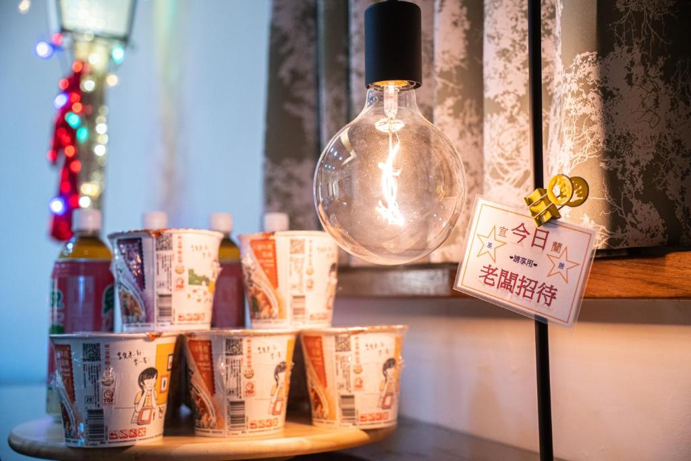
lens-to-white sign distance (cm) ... 80
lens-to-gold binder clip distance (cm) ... 79
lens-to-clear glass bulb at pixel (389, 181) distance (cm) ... 79
